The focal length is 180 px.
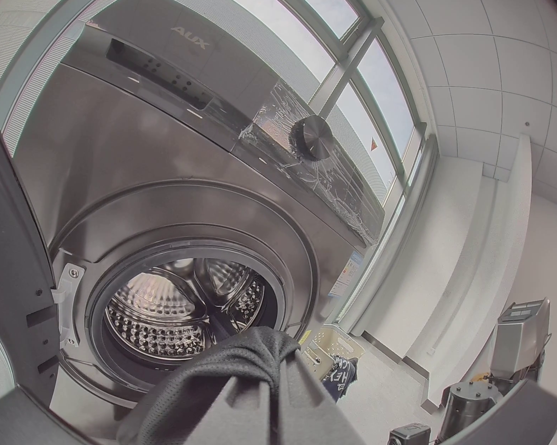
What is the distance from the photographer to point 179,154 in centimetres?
16.1

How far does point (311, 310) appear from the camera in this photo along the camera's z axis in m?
0.35

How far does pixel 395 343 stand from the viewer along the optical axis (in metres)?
1.64

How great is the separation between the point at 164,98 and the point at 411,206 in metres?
2.47

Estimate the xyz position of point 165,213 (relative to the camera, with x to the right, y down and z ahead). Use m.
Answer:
(-0.120, -0.012, 0.175)

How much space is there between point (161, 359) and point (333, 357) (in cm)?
58.7

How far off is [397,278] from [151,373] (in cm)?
238.1

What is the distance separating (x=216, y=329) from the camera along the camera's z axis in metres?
0.47

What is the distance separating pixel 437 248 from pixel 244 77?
251.6cm

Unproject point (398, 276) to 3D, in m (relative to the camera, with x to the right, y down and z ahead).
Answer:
(1.431, 0.614, 1.898)

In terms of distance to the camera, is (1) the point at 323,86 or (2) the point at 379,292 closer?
(1) the point at 323,86

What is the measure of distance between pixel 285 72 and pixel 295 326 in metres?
1.32

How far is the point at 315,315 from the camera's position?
0.37 meters

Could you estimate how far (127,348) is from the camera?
8.69 inches

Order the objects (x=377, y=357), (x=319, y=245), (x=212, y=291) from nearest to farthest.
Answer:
(x=319, y=245) < (x=212, y=291) < (x=377, y=357)

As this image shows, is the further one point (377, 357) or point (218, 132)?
point (377, 357)

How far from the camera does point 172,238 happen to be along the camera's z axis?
0.18 meters

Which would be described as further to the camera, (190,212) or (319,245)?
(319,245)

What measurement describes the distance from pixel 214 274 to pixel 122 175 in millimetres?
465

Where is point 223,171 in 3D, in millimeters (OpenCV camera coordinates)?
(-58, -55, 190)

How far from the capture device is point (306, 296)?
13.31 inches

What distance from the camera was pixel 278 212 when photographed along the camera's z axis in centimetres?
24.6

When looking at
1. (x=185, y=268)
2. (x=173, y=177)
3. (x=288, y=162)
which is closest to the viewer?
(x=173, y=177)
